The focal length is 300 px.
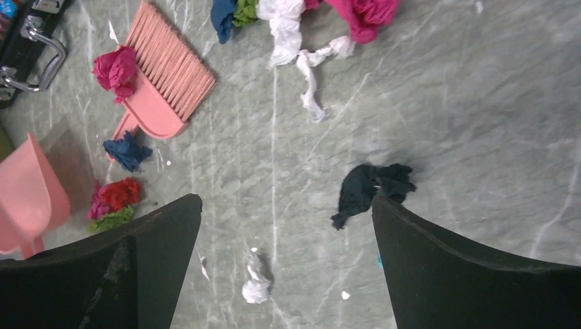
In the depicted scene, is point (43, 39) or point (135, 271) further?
point (43, 39)

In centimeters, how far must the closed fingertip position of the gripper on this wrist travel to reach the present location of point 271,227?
16.9

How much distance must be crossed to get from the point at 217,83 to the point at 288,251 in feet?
0.609

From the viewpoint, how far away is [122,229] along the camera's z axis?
0.095 m

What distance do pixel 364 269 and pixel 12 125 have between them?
576mm

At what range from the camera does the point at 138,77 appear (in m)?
0.329

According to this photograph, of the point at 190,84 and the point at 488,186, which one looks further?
the point at 190,84

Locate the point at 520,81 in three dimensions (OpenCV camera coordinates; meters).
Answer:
(0.152, -0.056, 0.199)

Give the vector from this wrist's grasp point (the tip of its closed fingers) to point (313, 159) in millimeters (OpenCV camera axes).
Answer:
(22, -22, 124)

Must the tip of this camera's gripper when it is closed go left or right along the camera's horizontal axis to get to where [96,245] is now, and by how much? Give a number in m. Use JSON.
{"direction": "left", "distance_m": 0.050}

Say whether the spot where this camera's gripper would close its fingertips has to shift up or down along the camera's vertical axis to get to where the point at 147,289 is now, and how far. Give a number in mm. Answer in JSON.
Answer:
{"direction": "down", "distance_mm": 23}

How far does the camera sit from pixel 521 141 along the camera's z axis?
0.207 m

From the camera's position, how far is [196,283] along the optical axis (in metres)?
0.378

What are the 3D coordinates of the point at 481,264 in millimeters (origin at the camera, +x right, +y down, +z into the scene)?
(40, 22, 64)

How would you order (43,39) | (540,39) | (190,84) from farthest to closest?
(43,39) → (190,84) → (540,39)

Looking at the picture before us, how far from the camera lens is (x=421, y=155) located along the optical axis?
235 millimetres

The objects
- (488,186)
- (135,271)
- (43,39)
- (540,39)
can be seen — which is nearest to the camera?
(135,271)

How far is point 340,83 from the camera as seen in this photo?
9.77 inches

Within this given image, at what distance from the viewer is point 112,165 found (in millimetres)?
394

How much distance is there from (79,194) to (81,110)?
0.427 feet

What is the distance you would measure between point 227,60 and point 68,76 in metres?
0.256

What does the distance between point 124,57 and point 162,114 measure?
70 mm

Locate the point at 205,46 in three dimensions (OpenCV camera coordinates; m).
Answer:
(-0.089, -0.116, 0.293)

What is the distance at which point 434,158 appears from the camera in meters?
0.232

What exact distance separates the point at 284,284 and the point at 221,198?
11.6 centimetres

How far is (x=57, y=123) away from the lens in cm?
42.2

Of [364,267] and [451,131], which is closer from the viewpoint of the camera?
[451,131]
